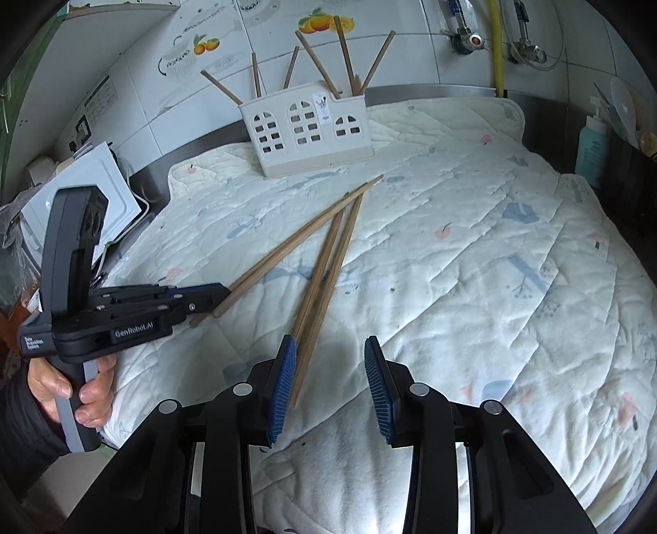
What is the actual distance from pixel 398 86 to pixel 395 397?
1.578 feet

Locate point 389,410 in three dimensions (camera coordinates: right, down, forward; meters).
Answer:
(0.020, 0.042, 0.072)

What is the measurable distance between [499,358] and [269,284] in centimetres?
17.6

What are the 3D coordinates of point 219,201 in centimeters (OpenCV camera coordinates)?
(-18.2, -13.3, 38.6)

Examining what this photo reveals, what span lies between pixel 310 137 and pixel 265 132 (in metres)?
0.07

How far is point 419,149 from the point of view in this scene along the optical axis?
36.5 cm

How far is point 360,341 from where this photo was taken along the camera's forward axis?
0.15 m

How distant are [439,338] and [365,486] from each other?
9.2cm

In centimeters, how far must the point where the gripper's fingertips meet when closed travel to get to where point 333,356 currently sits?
2.0

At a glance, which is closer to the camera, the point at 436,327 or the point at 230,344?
the point at 436,327

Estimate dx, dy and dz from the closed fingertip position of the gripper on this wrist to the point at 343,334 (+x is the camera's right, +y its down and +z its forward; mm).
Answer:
(9, -2, 27)

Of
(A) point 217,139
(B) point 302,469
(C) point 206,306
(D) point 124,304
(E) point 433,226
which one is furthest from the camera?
(A) point 217,139

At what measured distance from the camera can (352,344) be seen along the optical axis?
149 mm

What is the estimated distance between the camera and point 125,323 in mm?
107

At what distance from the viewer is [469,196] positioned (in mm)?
234

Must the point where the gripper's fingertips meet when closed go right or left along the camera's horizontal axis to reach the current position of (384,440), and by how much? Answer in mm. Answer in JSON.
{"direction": "right", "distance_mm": 27}

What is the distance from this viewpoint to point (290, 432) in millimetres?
116

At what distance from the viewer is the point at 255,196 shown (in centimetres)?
35.7

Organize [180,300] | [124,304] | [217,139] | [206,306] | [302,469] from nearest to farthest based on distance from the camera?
[302,469], [124,304], [180,300], [206,306], [217,139]

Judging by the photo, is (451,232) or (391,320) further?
(451,232)

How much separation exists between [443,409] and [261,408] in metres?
0.06

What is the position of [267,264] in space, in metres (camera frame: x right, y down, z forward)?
(-0.054, -0.014, 0.222)

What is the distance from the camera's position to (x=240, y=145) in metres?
0.43

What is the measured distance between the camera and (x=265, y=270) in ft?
0.72

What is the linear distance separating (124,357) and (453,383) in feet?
0.91

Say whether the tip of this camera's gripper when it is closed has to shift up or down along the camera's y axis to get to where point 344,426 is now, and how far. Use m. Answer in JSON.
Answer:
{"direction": "down", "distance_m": 0.038}

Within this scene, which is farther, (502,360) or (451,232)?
(451,232)
